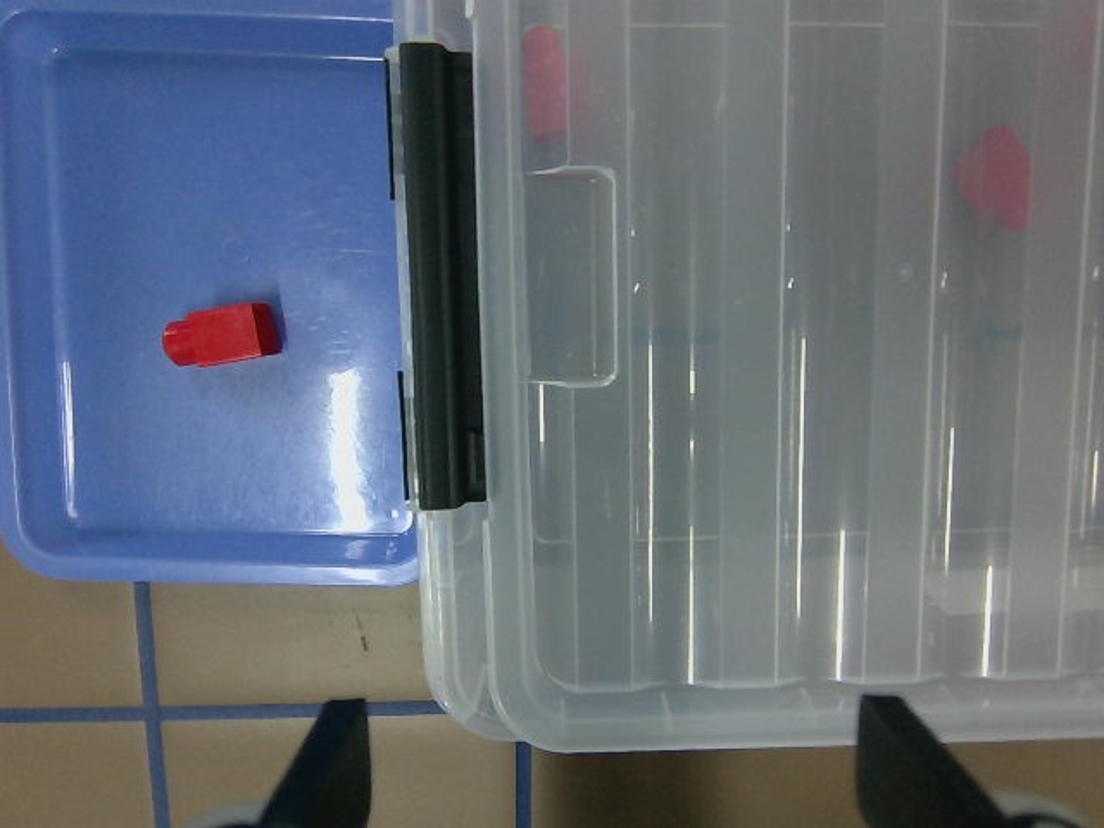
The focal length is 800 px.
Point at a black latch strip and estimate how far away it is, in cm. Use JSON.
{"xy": [435, 76], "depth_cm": 29.6}
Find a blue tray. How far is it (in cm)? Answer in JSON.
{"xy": [194, 147], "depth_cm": 46.2}
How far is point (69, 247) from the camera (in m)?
0.467
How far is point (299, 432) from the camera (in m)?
0.486
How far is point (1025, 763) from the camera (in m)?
0.528
